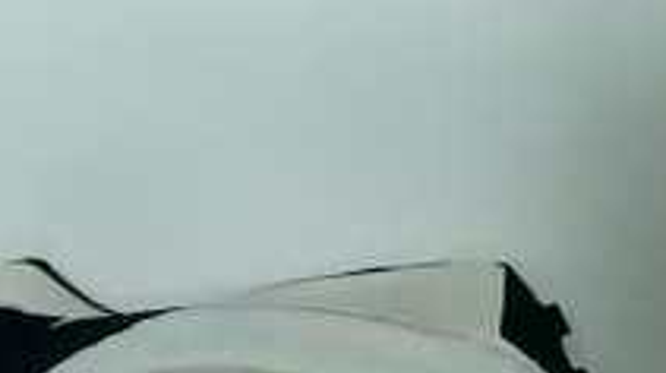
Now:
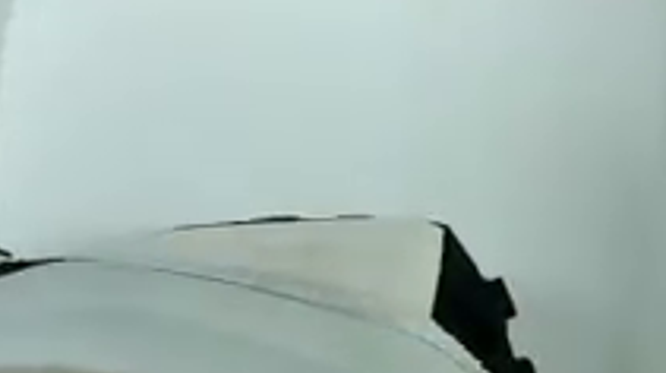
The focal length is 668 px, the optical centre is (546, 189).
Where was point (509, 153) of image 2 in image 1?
[523, 145]
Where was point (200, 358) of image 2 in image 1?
moved
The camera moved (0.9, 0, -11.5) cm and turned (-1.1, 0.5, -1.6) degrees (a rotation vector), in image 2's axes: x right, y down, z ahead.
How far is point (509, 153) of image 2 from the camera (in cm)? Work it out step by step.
Match in image 1: (523, 145)
Lens distortion: small
Corrected for the turn = (523, 145) rotated by (1.1, -0.5, 1.6) degrees = (519, 131)
Disparity in y = 131 - 153 = -22 px
Pixels from centre = 131 - 189 = -58 px
Depth = (focal length · move down - pixels from centre · move ahead) / disparity = (668 · 0 - (-58) · (-11.5)) / (-22) = (0 - 667) / (-22) = -667 / (-22) = 30.3 cm
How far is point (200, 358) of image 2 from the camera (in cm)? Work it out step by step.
Match in image 1: it moved, so can't triangulate
Estimated depth ≈ 7.1 cm
